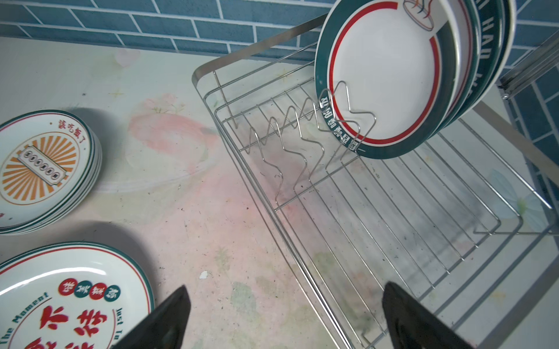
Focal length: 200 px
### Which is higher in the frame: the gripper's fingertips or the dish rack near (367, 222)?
the dish rack near (367, 222)

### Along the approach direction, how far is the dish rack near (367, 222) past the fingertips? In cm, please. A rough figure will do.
19

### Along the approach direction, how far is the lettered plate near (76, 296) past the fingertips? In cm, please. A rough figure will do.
11

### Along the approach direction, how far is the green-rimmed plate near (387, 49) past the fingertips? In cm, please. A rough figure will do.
22

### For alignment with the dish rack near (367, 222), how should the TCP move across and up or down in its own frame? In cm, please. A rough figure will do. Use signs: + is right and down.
[14, 10]

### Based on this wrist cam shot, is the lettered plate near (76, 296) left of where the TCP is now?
yes

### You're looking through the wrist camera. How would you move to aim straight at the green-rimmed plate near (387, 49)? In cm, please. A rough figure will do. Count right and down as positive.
[13, -12]

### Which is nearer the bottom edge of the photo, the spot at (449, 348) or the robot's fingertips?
the spot at (449, 348)

